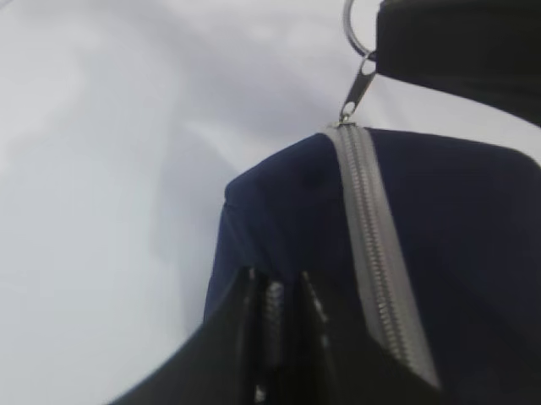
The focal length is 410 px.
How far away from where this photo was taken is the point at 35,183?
0.302 meters

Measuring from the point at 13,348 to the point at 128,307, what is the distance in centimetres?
7.7

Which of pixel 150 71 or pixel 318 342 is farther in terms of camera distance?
pixel 150 71

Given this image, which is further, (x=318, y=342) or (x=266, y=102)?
(x=266, y=102)

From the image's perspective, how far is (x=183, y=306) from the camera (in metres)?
0.297

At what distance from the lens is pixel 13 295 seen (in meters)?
0.288

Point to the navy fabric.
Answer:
(279, 211)

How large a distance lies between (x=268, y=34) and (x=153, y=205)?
0.170 metres

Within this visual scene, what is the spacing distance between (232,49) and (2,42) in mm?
177

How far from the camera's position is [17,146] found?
0.305 meters

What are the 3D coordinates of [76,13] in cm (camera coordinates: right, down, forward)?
(-15.6, -14.1, 33.7)

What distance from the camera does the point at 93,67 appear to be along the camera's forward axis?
0.325m

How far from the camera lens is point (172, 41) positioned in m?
0.337

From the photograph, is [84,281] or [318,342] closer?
[318,342]

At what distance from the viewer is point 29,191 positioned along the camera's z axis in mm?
301

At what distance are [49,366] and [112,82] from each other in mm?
208

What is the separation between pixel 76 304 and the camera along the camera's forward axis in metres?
0.292

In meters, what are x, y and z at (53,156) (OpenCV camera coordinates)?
(-0.159, -0.023, 0.307)
